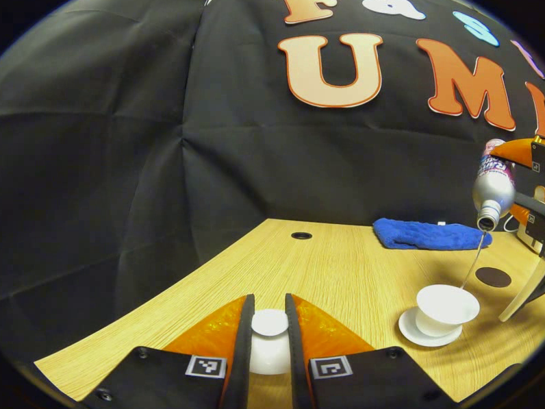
Q1. What's the range from the camera to the wall at pixel x=100, y=162? Round it. Say it as you would aloud.
A1. Thirty-six centimetres.

Q2. Need depth of the surface at x=274, y=293 from the camera. Round it. Say it as you would aloud.
A2. Thirty centimetres.

Q3. Straight-line distance, the surface at x=194, y=332 to the wall at pixel x=100, y=162? Round it. Say it as you would aloud.
A3. Forty-six centimetres.

